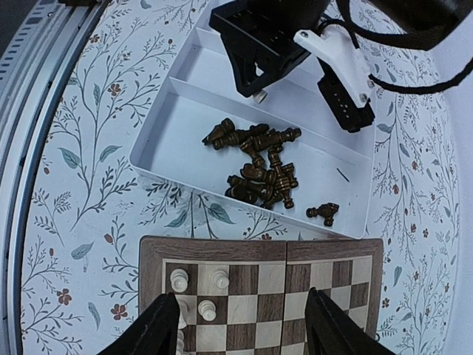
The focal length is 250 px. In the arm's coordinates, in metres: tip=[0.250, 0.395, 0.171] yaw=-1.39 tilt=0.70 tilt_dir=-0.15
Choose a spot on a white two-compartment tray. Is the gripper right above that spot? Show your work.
White two-compartment tray: at (197, 95)
Spot straight below the gripper: (201, 263)
Gap right in the picture ≈ -0.005 m
Gap up in the picture ≈ 0.175 m
Picture right, in the arm's axes = (cos(yaw), sin(yaw)) = (cos(-1.39), sin(-1.39)) = (0.180, -0.984)
Picture up, in the arm's axes = (-sin(yaw), cos(yaw)) = (0.984, 0.180)
Move = gap right · picture right + gap up · picture up = -0.005 · (0.180, -0.984) + 0.175 · (0.984, 0.180) = (0.171, 0.036) m
Target = tip + move = (0.250, 0.395) + (0.171, 0.036) = (0.421, 0.431) m
Distance to move = √(0.171² + 0.036²) = 0.175 m
Lined up (within 0.02 m)? 0.175 ≥ 0.02, so no
